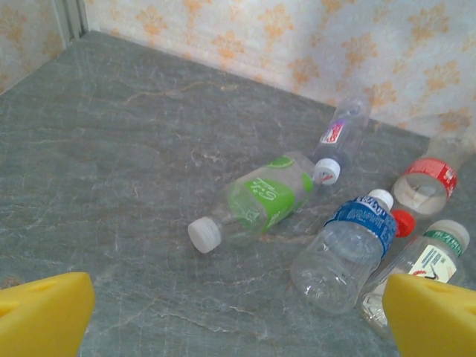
I want to add a text label beside the slim purple-and-red label bottle at pixel (342, 134) on its side away from the gripper. Should it go to the right or left of the slim purple-and-red label bottle at pixel (342, 134)?
right
Was the camera aimed too far left to have the red-label bottle at pixel (428, 178) centred?
yes
In this photo, which edge of the green-label bottle at pixel (264, 199) faces toward the blue-label bottle at pixel (349, 245): left or right?
right
If I stand where the camera is, which way do I move my hand to go from the slim purple-and-red label bottle at pixel (342, 134) to the red-label bottle at pixel (428, 178), left or right?
right
In a pixel editor, which arrow, right or left, would you hold to drag a marker placed on the blue-label bottle at pixel (349, 245) over to the white-label bottle at pixel (430, 260)?
right
Coming at the white-label bottle at pixel (430, 260) from the side opposite the green-label bottle at pixel (264, 199): is that the left or right in the camera image?
right
